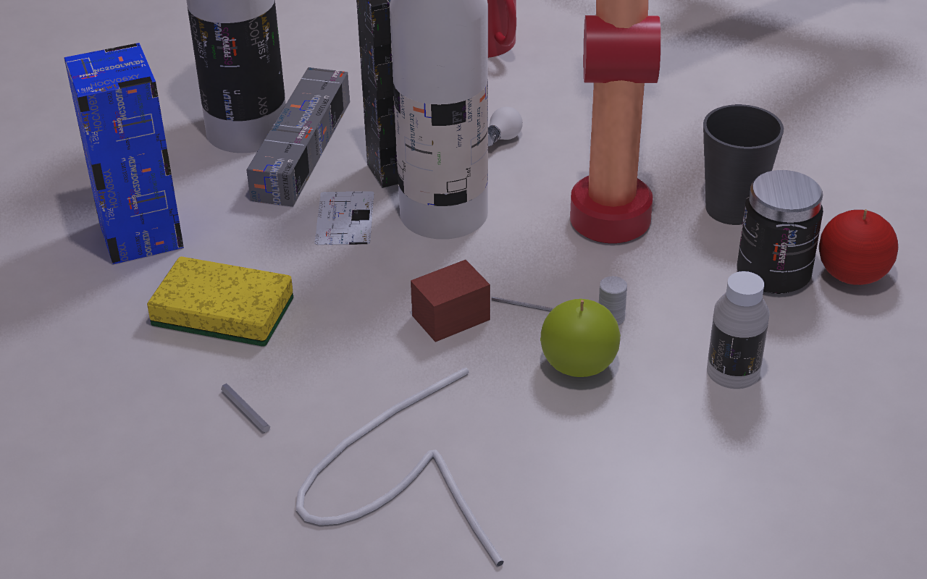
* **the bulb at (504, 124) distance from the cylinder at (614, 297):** 0.30 metres.
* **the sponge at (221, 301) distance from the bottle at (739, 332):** 0.46 metres.
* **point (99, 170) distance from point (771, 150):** 0.62 metres.
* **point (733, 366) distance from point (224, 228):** 0.52 metres.
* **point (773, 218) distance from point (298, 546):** 0.51 metres.
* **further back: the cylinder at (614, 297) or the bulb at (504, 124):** The bulb.
